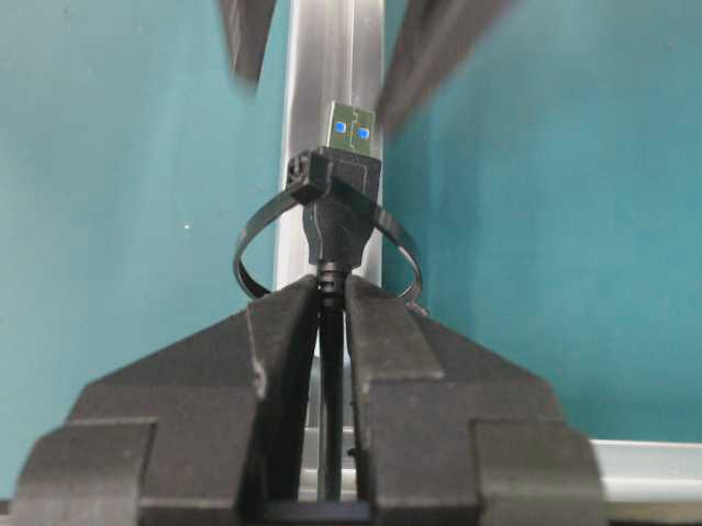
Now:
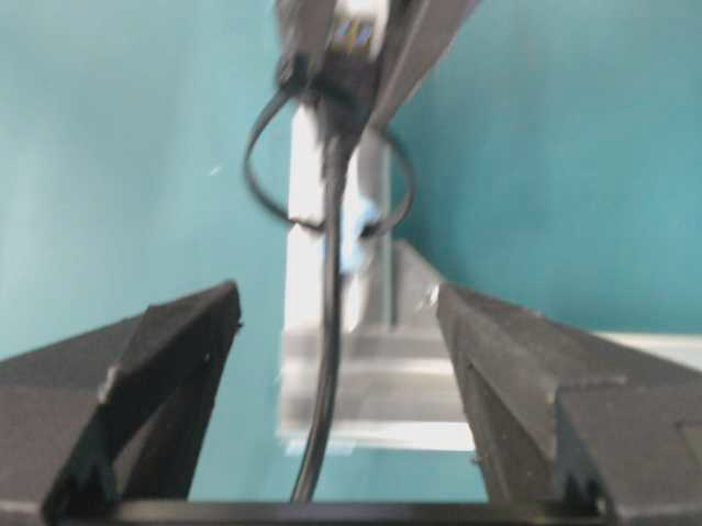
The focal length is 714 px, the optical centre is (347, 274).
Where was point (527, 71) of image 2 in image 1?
[518, 134]
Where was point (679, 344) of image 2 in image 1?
[680, 453]
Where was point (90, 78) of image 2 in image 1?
[37, 117]
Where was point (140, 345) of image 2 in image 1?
on the gripper
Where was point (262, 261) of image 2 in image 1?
hidden
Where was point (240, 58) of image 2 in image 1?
[209, 103]
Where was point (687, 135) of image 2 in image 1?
[679, 211]
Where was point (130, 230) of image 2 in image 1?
[79, 298]
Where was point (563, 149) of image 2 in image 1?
[554, 222]
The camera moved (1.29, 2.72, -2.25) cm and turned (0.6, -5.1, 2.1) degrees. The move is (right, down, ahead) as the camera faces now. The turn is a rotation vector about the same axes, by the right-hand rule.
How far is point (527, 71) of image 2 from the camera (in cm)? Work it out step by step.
Same point in image 1: (518, 134)
Lens distortion: small
Corrected for the turn = (518, 134) rotated by (-0.6, 5.1, -2.1) degrees = (581, 131)
Parallax in y = 131 − 71 = 60 px
Pixels from centre = 131 − 274 = -143 px
Depth = (focal length × move down − pixels from centre × move ahead) ÷ parallax = (714 × 2.72 − (-143) × (-2.25)) ÷ 60 = (1942.08 − 321.75) ÷ 60 = 1620.33 ÷ 60 = 27.0 cm
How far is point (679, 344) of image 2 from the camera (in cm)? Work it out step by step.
Same point in image 1: (680, 453)
Lens distortion: small
Corrected for the turn = (680, 453) rotated by (-0.6, 5.1, -2.1) degrees = (769, 456)
Parallax in y = 456 − 344 = 112 px
Pixels from centre = 456 − 274 = 182 px
Depth = (focal length × move down − pixels from centre × move ahead) ÷ parallax = (714 × 2.72 − 182 × (-2.25)) ÷ 112 = (1942.08 − (-409.5)) ÷ 112 = 2351.58 ÷ 112 = 21.0 cm
